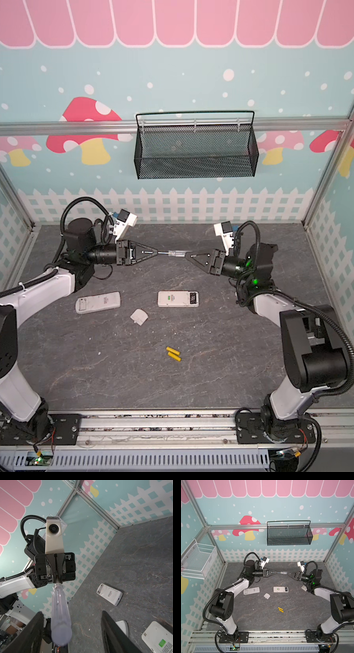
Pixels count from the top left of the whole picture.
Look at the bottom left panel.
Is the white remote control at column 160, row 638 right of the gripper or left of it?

Right

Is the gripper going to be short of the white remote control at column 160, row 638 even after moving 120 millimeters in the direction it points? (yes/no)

No

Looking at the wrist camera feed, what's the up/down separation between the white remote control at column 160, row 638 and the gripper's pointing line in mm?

Down: 151 millimeters

